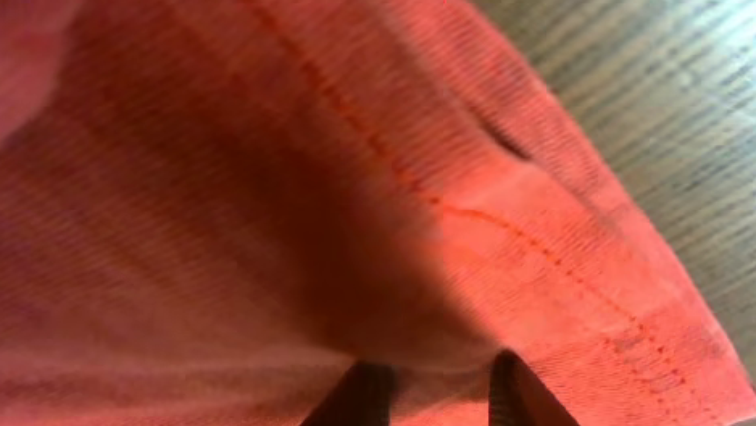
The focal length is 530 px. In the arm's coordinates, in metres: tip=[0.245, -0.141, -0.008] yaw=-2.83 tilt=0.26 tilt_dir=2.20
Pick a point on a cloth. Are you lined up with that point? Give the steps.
Cloth: at (273, 183)
Going straight down, the gripper lands at: (437, 376)
Gap right in the picture ≈ -0.020 m
Gap up in the picture ≈ 0.044 m
Picture right, in the arm's axes = (cos(yaw), sin(yaw)) = (cos(-2.83), sin(-2.83)) = (-0.952, -0.307)
Picture up, in the arm's axes = (-sin(yaw), cos(yaw)) = (0.307, -0.952)
Move = gap right · picture right + gap up · picture up = -0.020 · (-0.952, -0.307) + 0.044 · (0.307, -0.952) = (0.033, -0.036) m
Target = tip + move = (0.245, -0.141) + (0.033, -0.036) = (0.278, -0.177) m
Distance to move = √(0.033² + (-0.036)²) = 0.049 m
Lined up (within 0.02 m)? 0.049 ≥ 0.02, so no
